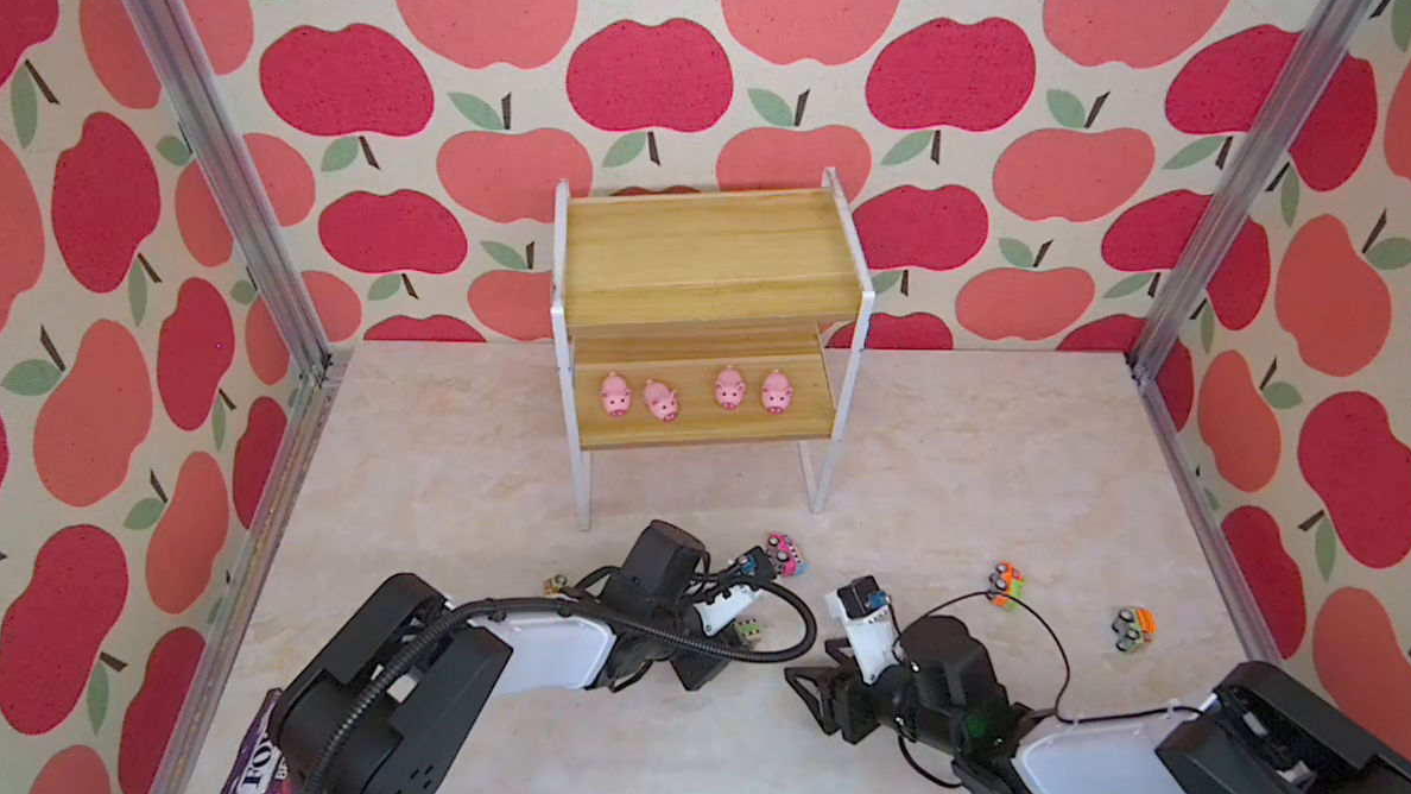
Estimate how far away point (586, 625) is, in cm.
66.6
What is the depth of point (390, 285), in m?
1.18
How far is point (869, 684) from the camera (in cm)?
81.1
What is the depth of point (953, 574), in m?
1.01
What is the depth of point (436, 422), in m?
1.17
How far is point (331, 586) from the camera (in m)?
1.01
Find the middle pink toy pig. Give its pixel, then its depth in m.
(662, 402), 0.936 m
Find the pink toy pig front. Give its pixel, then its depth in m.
(776, 390), 0.950 m
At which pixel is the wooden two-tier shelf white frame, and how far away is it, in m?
(685, 317), 0.802 m
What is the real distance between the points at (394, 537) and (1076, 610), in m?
0.80
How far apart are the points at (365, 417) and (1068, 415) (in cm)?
94.8
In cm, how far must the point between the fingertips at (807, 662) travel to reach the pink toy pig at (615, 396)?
34.7
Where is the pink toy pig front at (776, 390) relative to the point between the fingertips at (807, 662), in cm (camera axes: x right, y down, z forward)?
-2.8, -28.6, 4.3
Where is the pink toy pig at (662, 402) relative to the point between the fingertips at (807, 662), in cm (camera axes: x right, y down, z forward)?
-15.2, -27.3, 2.8
